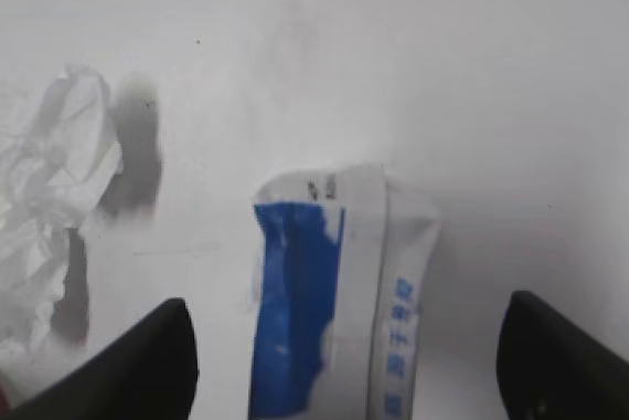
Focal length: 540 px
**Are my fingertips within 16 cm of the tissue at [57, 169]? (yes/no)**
Yes.

